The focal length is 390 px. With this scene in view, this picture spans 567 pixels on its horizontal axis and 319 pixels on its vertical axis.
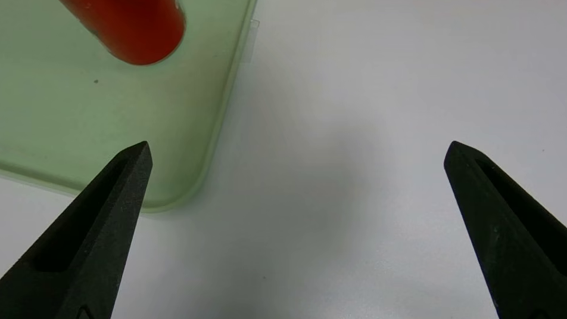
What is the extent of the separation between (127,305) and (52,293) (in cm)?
18.1

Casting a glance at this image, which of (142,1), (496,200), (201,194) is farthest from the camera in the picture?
(201,194)

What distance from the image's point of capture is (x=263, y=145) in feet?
0.79

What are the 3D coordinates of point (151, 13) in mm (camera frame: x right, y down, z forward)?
(-75, -83, 218)

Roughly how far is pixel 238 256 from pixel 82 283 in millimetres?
162

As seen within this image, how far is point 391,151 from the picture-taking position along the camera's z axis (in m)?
0.23

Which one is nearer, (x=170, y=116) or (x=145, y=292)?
(x=145, y=292)

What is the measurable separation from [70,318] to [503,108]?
248mm

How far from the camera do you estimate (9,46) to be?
26.1cm

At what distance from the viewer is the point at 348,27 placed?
253 mm

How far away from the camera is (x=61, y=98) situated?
0.822ft

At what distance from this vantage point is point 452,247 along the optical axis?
0.728 ft

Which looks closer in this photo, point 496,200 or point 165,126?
point 496,200

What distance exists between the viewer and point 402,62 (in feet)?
0.81

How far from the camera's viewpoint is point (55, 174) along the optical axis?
0.24 m

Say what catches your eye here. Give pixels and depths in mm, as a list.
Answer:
- white table [367,73]: 246 mm

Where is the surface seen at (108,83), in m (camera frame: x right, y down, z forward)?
(-0.116, -0.050, 0.251)

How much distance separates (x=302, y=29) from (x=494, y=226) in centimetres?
19.5
